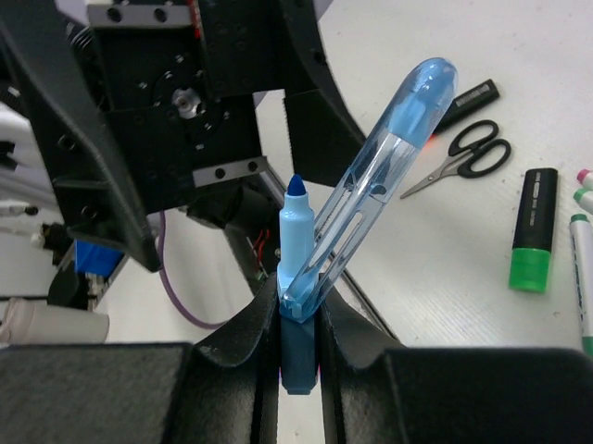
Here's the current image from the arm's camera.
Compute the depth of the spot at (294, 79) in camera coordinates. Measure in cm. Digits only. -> 18.4
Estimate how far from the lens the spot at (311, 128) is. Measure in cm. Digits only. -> 18.3
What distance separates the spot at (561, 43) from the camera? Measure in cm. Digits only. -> 33.8
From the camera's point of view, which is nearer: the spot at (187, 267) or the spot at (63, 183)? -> spot at (63, 183)
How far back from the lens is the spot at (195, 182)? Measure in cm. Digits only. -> 19.0
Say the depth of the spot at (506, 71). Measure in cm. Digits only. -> 36.7
